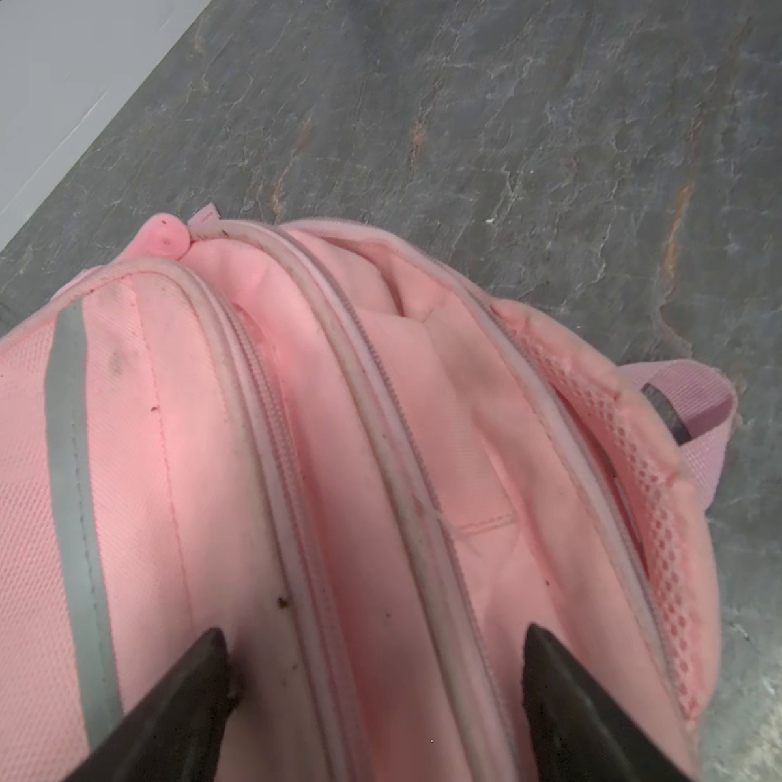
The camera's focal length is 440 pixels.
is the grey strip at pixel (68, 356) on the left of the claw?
Yes
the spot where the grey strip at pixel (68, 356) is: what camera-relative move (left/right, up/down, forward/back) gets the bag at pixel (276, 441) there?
0.072 m left; 0.022 m up; 0.032 m forward
